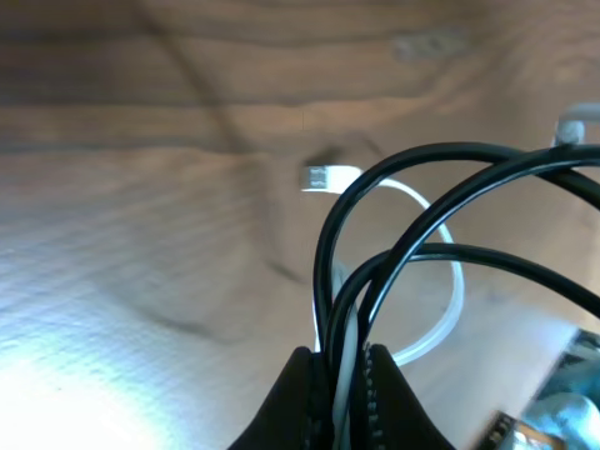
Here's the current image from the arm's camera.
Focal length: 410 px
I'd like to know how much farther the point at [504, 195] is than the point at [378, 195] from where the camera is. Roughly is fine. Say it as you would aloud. Twelve centimetres
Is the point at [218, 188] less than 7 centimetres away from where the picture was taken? No
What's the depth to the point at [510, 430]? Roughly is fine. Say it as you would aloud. Forty-nine centimetres
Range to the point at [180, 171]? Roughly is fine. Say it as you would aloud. Sixteen centimetres
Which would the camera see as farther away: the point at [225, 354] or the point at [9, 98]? The point at [225, 354]
